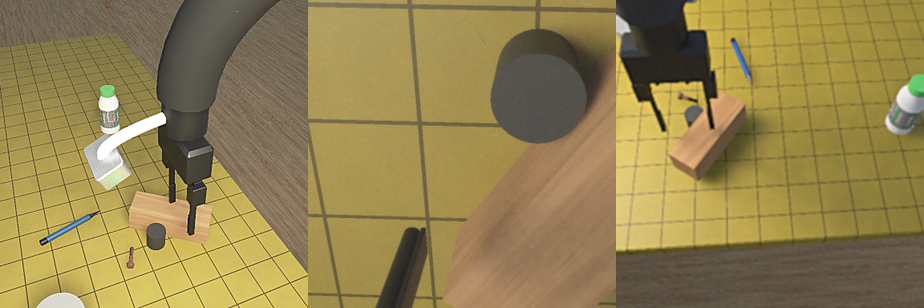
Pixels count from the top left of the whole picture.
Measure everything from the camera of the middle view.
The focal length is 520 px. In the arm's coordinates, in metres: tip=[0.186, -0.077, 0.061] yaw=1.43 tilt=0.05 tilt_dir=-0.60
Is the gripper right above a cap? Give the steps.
Cap: at (538, 87)
Where the gripper would land: (523, 225)
Offset right in the image: about 0.004 m
Offset up in the image: about 0.043 m
Image right, in the arm's axes = (cos(yaw), sin(yaw)) = (cos(1.43), sin(1.43)) = (0.140, 0.990)
Image up, in the arm's axes = (-sin(yaw), cos(yaw)) = (-0.990, 0.140)
Move = offset right * image right + offset up * image up = 0.004 * (0.140, 0.990) + 0.043 * (-0.990, 0.140) = (-0.042, 0.010) m
Goal = tip + move = (0.186, -0.077) + (-0.042, 0.010) = (0.144, -0.067) m
Length of the move = sqrt((-0.042)^2 + 0.010^2) = 0.043 m
Lined up (within 0.02 m)? 0.043 >= 0.02, so no
